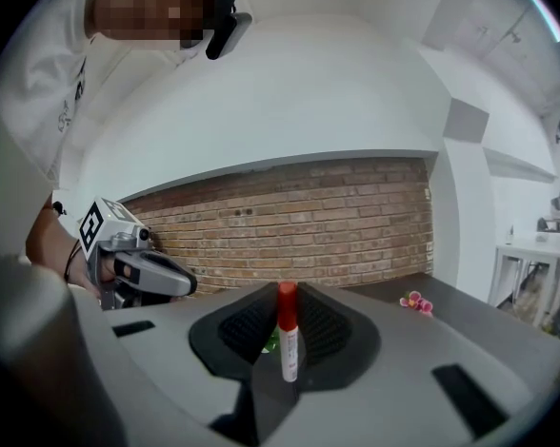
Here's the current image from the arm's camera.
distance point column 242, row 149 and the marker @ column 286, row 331 approximately 731 mm
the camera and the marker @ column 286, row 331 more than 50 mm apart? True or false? true
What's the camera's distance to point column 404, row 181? approximately 623 mm
